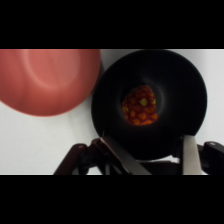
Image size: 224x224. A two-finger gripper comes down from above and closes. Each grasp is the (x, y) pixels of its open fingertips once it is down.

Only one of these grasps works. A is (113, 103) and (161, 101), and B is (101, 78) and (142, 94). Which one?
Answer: A

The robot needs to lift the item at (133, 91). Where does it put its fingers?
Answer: [[117, 108], [158, 102]]

